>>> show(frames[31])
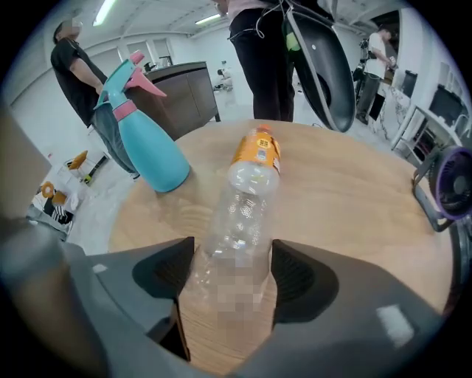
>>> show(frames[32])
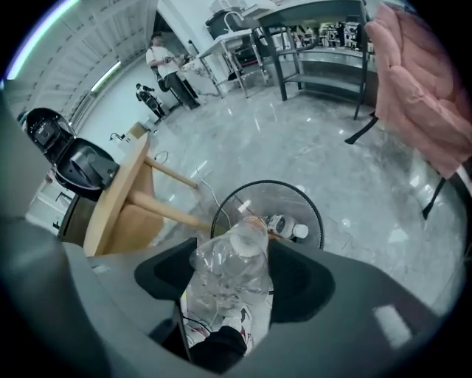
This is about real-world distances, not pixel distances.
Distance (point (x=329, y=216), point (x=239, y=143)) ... 70.8 cm
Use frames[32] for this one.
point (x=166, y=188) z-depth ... 90.4 cm
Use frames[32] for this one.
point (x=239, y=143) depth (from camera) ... 79.4 cm
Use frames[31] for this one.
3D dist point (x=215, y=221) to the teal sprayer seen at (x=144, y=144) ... 14.3 cm
